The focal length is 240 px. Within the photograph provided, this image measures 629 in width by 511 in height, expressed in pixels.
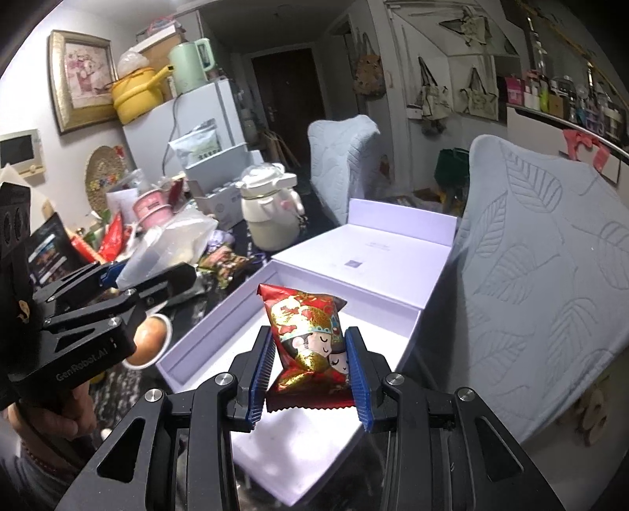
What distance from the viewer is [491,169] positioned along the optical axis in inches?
12.17

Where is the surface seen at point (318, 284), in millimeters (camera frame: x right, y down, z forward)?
(11, 21, 318)

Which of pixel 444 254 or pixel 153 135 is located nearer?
pixel 444 254

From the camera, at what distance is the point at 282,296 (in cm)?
11.6

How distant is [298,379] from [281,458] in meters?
0.17

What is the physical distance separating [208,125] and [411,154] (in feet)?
5.28

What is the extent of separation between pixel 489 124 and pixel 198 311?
2.18m

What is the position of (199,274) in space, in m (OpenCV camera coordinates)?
(-0.204, 0.010, 0.413)

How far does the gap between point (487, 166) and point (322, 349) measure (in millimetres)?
434

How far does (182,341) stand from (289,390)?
22.7cm

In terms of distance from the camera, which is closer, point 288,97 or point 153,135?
point 153,135

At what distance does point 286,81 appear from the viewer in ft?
9.18

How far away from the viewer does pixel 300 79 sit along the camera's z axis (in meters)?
2.80

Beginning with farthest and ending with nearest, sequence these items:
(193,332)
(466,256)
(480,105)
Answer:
(480,105), (466,256), (193,332)

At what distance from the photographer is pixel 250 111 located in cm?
149.0

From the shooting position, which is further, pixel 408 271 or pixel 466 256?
pixel 466 256

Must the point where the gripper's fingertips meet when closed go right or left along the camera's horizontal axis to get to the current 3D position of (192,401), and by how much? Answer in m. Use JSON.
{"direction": "left", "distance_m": 0.042}

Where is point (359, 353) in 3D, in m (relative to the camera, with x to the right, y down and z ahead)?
(0.020, 0.035, 0.095)

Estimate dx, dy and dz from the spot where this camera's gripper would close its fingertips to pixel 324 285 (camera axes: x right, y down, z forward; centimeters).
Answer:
(1.7, -1.5, 18.2)

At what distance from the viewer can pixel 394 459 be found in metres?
0.04

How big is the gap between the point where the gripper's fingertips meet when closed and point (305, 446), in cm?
15.2

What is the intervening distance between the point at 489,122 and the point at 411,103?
0.67 meters

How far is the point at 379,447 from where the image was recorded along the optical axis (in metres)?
0.18

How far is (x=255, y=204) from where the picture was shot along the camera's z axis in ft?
1.32

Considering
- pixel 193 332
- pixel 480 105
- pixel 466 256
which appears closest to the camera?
pixel 193 332

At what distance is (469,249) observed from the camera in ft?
1.26

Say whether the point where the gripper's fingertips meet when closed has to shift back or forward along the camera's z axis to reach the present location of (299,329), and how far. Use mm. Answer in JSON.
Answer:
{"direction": "back", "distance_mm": 25}
